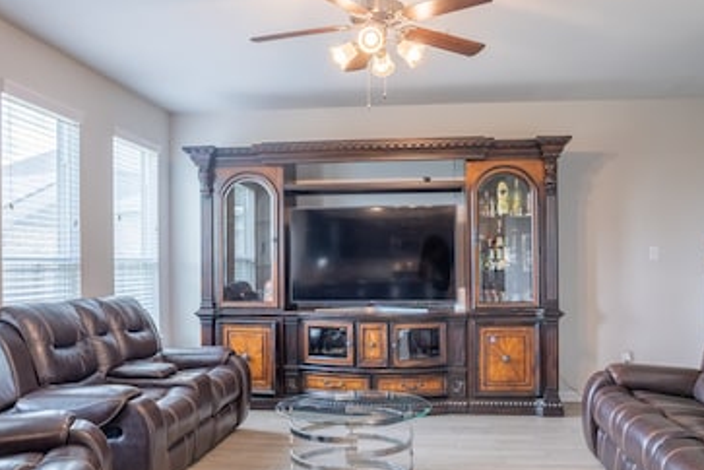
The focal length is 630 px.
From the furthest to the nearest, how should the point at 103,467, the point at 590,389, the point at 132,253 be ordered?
the point at 132,253, the point at 590,389, the point at 103,467

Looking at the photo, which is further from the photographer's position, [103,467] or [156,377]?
[156,377]

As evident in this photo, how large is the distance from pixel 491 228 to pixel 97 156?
10.6 feet

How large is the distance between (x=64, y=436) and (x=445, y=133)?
4387mm

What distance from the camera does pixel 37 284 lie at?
415cm

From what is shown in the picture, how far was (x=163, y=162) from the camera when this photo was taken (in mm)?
6167

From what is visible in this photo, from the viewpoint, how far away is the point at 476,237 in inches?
210

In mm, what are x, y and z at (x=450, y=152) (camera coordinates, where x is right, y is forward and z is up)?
(826, 5333, 681)

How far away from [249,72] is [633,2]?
2703 millimetres

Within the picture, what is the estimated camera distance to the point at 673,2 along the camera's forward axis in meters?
3.69

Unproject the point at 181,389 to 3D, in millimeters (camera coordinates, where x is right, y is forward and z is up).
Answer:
(-1015, 3711, -919)

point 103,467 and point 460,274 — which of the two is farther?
point 460,274

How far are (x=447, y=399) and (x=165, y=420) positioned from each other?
263 centimetres

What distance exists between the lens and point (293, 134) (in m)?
6.17

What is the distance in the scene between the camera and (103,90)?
5072mm

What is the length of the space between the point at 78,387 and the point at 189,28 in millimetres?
2250

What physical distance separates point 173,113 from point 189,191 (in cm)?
77

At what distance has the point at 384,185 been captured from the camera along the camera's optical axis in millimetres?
5606

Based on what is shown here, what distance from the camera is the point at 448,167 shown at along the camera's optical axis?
5774mm

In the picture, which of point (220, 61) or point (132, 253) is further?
point (132, 253)

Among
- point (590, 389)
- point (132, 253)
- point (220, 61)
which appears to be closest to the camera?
point (590, 389)

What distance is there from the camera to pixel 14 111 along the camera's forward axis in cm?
400

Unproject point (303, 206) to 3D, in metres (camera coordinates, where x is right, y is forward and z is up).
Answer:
(-0.45, 5.88, 0.25)
